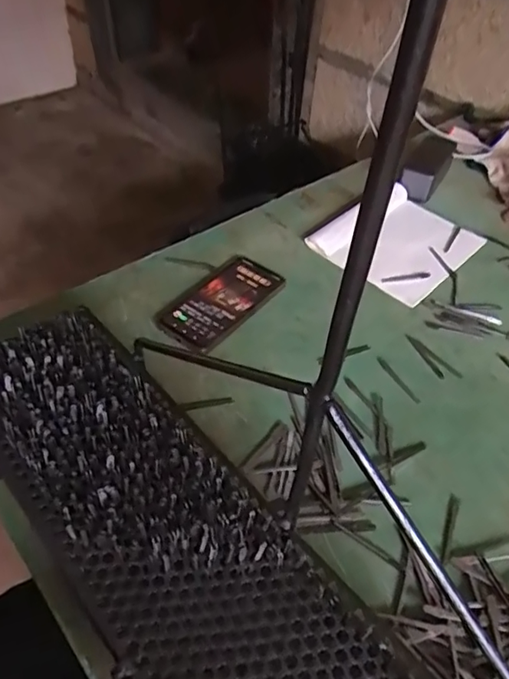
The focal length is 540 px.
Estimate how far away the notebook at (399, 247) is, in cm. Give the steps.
Edges: (304, 239), (486, 242)
Real span across the view: about 24.7 cm
Apparent span = sqrt((486 - 304)^2 + (242 - 239)^2) = 182 px
Distance from the camera = focal length * real span / apparent span = 540 * 24.7 / 182 = 73.3 cm
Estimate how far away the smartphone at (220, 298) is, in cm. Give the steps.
Edges: (175, 340), (262, 265)
Real span across the view: about 13.5 cm
Apparent span = sqrt((262 - 175)^2 + (340 - 265)^2) = 115 px
Distance from the camera = focal length * real span / apparent span = 540 * 13.5 / 115 = 63.4 cm
